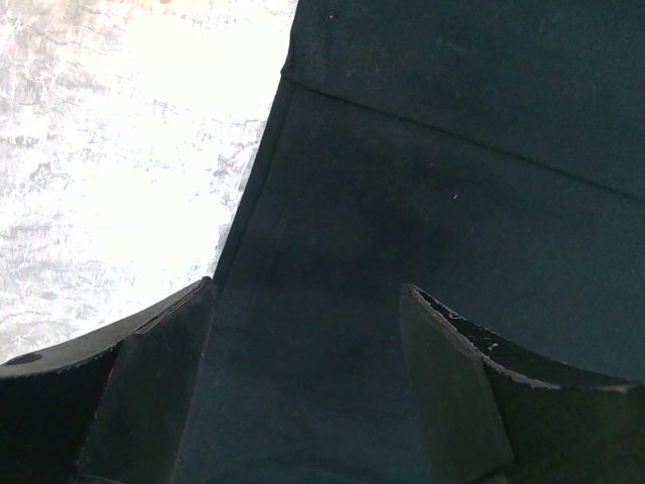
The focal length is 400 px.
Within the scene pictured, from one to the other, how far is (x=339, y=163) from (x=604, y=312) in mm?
181

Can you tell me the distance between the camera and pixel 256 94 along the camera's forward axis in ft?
0.605

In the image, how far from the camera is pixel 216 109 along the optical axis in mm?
185

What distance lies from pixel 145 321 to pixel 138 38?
0.452ft

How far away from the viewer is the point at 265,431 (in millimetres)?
235

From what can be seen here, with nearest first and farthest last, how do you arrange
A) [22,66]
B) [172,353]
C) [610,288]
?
1. [172,353]
2. [22,66]
3. [610,288]

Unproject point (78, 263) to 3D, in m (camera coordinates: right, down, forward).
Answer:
(-0.124, 0.010, 0.200)

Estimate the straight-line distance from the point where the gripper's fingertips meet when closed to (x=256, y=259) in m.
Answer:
0.064

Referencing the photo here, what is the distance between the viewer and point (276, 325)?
217 mm

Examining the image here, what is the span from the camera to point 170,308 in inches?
4.42

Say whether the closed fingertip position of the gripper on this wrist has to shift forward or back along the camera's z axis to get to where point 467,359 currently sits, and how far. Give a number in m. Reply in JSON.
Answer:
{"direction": "back", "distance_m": 0.067}

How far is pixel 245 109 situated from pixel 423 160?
91 millimetres

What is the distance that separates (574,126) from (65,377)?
232 millimetres

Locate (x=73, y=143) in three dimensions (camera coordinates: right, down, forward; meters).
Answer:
(-0.117, -0.047, 0.184)

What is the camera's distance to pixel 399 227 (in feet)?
0.678

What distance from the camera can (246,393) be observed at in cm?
22.7

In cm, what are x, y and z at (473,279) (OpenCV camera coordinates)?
(8.4, 2.0, 21.8)

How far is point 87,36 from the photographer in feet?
0.565

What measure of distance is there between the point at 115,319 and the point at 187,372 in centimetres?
10.9

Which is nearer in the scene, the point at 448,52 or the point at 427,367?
the point at 427,367

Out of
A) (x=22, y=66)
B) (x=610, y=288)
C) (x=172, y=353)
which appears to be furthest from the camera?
(x=610, y=288)

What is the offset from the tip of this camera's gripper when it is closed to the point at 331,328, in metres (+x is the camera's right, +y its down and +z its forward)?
(0.011, 0.029, 0.070)

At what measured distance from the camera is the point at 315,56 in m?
0.181

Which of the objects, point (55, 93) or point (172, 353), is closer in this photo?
point (172, 353)

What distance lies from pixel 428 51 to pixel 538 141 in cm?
7.3

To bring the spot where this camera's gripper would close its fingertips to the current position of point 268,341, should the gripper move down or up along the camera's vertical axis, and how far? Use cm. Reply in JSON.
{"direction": "down", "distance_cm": 3.6}

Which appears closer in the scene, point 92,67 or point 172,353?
point 172,353
